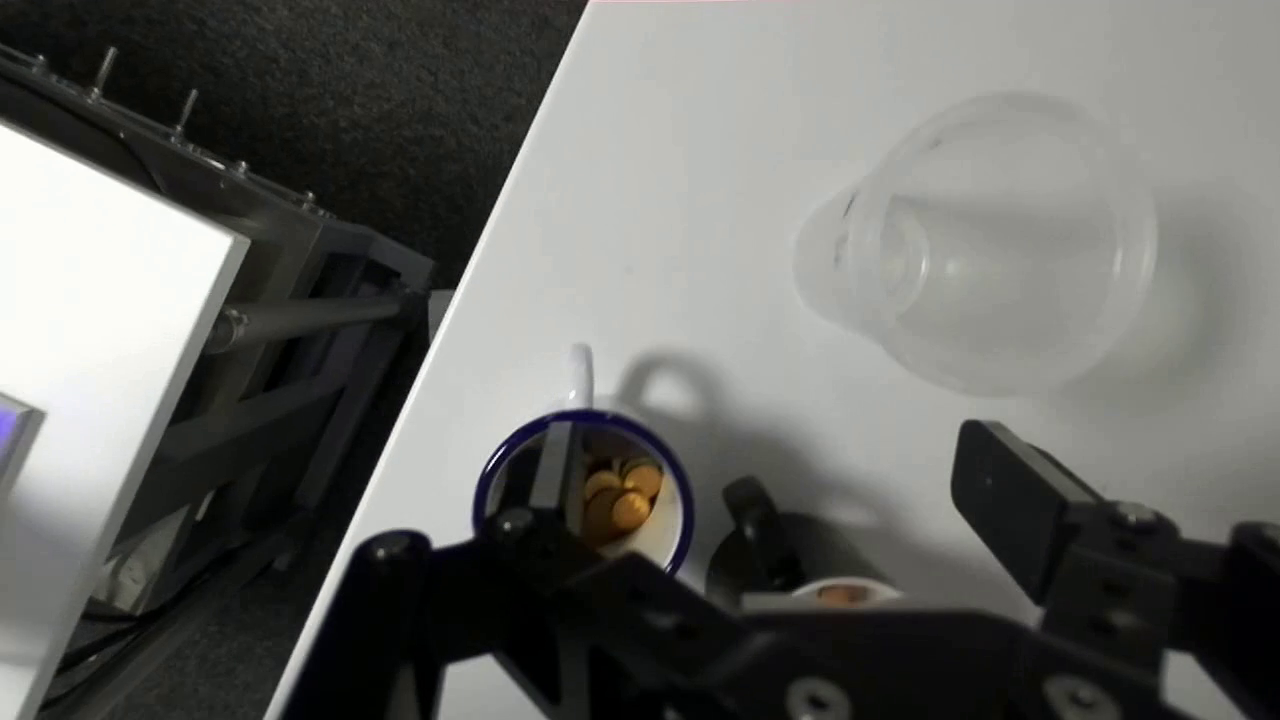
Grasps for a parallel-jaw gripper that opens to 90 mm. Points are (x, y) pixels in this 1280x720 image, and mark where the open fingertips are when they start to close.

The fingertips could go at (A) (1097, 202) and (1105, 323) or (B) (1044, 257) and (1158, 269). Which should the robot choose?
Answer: B

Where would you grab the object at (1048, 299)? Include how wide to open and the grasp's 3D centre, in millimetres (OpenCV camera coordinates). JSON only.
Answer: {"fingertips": [[1022, 190], [1049, 85]], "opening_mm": 43, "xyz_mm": [170, -92, 286]}

